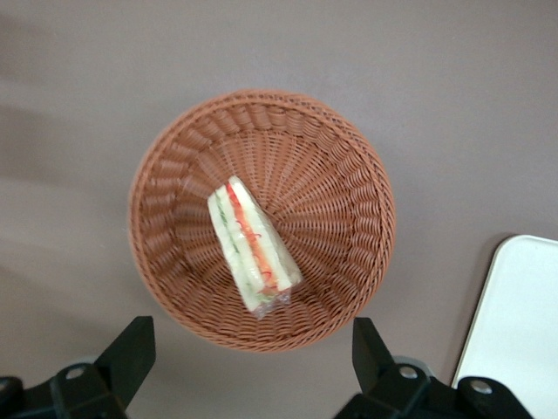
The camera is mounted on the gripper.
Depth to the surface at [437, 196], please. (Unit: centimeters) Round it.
42
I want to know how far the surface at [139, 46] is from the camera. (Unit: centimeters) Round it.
39
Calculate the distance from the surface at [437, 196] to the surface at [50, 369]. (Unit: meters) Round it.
0.56
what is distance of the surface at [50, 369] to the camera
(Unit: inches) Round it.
18
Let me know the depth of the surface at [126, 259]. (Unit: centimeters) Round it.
43
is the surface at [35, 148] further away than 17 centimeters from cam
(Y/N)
Y.
